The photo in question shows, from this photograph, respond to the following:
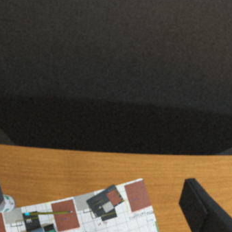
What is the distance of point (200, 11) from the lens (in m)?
0.347

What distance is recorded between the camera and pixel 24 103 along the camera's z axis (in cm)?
69.1

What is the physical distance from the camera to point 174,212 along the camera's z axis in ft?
1.520

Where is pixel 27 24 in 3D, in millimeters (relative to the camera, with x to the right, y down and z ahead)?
(-196, -215, 369)

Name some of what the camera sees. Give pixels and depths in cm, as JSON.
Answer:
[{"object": "card", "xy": [105, 201], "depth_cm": 44.7}, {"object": "pen", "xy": [47, 212], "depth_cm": 40.1}]

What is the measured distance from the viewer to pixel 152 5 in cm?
34.6

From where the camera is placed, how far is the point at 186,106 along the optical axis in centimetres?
72.6

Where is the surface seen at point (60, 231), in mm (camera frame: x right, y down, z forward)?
(-131, 285, 392)

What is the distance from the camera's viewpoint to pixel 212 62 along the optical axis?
49.3cm

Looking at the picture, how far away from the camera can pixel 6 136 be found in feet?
4.291

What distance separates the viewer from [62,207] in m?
0.421
